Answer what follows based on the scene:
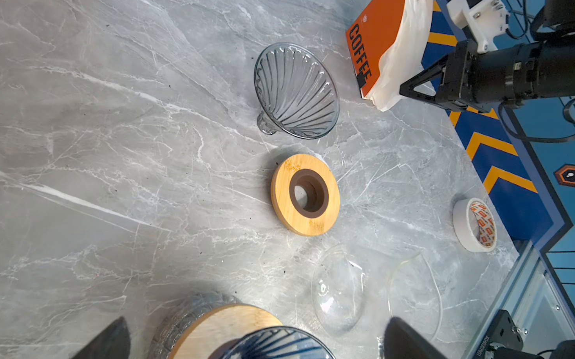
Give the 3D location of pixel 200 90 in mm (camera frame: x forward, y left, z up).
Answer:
(325, 112, 105)

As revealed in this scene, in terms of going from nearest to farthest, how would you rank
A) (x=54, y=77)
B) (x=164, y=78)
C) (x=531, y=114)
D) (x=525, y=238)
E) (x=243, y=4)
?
(x=54, y=77) < (x=164, y=78) < (x=243, y=4) < (x=531, y=114) < (x=525, y=238)

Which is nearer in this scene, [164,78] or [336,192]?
[164,78]

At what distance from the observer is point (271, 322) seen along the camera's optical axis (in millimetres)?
193

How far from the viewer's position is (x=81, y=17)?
0.889 ft

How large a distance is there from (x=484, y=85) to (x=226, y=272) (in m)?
0.368

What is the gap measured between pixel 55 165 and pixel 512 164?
0.810 m

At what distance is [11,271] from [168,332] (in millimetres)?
139

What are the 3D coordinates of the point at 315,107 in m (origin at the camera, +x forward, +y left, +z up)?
(0.336, -0.033, 0.084)

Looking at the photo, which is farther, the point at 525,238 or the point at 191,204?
the point at 525,238

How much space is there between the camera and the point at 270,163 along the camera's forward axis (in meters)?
0.352

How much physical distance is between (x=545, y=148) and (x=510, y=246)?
0.639 ft

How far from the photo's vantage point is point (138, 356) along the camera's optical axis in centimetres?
22.8

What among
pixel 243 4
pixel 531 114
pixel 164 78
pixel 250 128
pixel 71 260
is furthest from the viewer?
pixel 531 114

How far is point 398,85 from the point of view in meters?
0.453

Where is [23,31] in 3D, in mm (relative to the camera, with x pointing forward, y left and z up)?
(239, 267, 140)

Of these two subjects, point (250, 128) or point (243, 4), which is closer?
point (250, 128)

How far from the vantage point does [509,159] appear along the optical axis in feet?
2.067

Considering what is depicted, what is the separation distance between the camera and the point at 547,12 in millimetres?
294

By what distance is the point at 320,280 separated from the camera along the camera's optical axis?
1.147 feet

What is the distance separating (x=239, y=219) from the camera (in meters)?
0.311

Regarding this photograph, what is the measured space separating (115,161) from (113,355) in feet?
0.756

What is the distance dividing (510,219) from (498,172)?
11.3cm
